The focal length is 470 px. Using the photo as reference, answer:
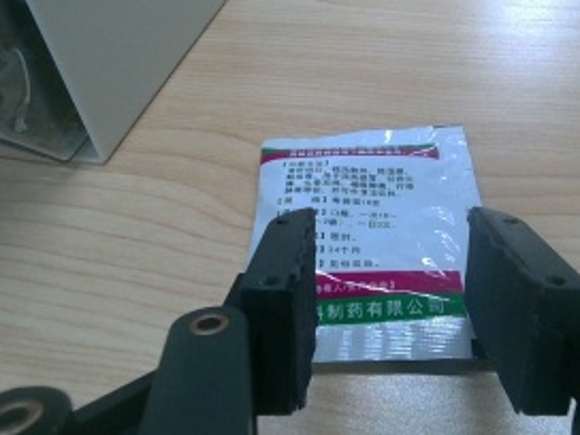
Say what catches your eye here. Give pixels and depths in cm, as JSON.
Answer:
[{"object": "white printed foil sachet", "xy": [372, 214], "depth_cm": 13.7}]

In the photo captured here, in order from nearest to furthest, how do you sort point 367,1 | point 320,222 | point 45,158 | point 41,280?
point 320,222 < point 41,280 < point 45,158 < point 367,1

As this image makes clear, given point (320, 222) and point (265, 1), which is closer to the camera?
point (320, 222)

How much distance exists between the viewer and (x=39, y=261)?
0.163 m

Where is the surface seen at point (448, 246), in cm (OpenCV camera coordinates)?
(4.5, 0.8, 12.7)

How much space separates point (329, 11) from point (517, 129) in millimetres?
112

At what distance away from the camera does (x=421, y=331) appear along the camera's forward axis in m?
0.115

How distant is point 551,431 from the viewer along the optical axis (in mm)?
100

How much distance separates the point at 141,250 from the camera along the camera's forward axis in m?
0.157

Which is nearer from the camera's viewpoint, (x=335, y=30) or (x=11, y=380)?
(x=11, y=380)

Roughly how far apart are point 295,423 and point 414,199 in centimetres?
7.1

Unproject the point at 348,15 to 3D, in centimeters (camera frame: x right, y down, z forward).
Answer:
(2.8, -9.4, 21.5)

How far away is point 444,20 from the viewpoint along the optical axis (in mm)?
198

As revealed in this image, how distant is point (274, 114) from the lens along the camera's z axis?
18.3 cm

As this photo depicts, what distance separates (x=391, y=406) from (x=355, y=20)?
0.557 feet

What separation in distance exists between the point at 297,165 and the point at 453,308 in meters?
0.069

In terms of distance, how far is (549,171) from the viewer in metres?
0.141

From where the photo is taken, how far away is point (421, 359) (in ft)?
0.368
